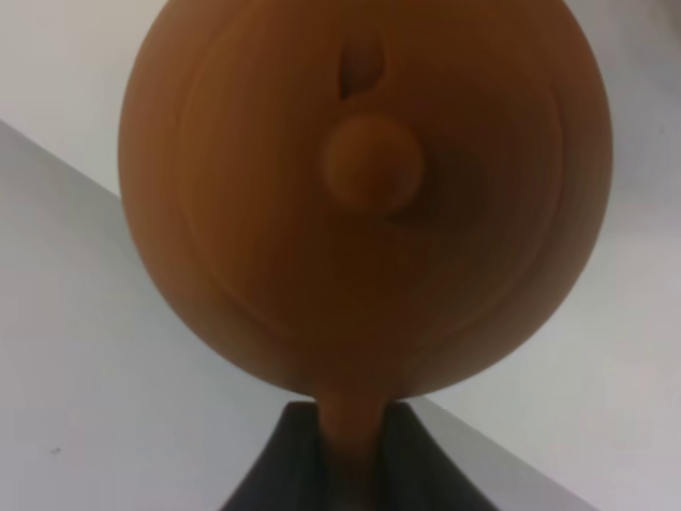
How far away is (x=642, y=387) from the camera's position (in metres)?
0.264

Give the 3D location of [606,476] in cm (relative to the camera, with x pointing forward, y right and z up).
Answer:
(32.9, 13.4, -11.1)

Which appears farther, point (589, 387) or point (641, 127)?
point (589, 387)

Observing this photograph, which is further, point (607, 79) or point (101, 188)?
point (101, 188)

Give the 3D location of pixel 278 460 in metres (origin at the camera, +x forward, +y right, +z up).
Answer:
(0.096, -0.009, -0.030)

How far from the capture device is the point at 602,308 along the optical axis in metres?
0.241

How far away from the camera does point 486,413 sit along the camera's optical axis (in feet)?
1.107

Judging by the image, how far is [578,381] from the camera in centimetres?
28.0

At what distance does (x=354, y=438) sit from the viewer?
10.0 centimetres

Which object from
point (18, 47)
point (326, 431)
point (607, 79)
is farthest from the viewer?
point (18, 47)

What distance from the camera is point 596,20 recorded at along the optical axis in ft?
0.537

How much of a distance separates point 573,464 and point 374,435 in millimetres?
273

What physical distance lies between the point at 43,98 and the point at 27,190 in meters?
0.082

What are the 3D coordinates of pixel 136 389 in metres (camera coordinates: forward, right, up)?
(0.341, -0.106, -0.069)

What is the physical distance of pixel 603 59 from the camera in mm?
170

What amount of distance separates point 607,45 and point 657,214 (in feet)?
0.195

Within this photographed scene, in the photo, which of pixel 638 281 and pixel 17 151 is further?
pixel 17 151

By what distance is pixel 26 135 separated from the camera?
319 millimetres

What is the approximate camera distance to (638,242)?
0.689ft

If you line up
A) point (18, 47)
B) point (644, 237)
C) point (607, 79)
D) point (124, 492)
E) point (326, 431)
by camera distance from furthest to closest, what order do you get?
point (124, 492) > point (18, 47) > point (644, 237) > point (607, 79) > point (326, 431)

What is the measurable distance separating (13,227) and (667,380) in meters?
0.317

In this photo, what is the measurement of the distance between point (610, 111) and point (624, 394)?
142mm

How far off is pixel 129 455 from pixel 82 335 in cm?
6.6
